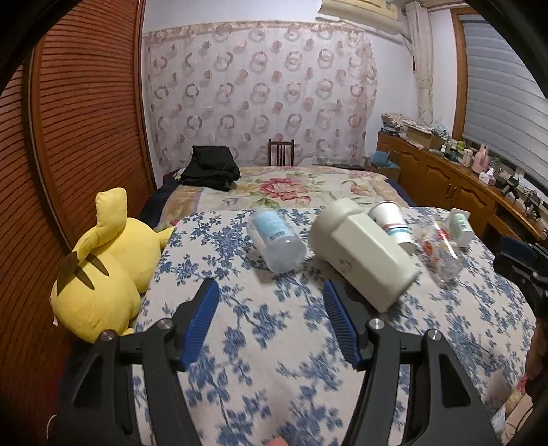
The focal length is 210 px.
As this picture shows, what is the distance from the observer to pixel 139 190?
93.0 centimetres

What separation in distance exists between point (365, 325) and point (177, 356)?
0.075 m

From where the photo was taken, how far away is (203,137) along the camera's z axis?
181.6 cm

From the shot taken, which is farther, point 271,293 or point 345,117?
point 345,117

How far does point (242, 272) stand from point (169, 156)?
2.041 meters

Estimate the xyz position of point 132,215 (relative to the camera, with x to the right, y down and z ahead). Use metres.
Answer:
(-0.679, -0.062, 0.861)

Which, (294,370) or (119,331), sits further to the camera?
(119,331)

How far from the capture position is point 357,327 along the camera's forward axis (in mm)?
74

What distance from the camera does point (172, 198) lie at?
3.002ft

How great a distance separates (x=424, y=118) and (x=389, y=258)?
2.175 m

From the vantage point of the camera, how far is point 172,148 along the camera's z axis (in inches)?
71.98

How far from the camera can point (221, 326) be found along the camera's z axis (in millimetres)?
205

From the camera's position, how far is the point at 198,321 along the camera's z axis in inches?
3.27

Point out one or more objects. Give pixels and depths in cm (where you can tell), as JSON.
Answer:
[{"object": "black bag", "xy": [212, 168], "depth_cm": 110.5}, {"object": "yellow plush toy", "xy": [106, 267], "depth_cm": 38.8}, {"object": "chair", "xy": [281, 152], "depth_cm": 199.2}, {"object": "wooden dresser", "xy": [456, 178]}, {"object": "cream faceted mug", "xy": [363, 254], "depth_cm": 20.9}, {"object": "blue label", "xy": [276, 236], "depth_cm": 25.3}]

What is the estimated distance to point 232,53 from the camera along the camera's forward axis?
4.552ft

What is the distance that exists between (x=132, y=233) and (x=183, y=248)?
11.64 inches

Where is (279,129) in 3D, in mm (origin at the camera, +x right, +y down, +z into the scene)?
(74, -948, 1867)

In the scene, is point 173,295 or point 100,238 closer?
point 173,295
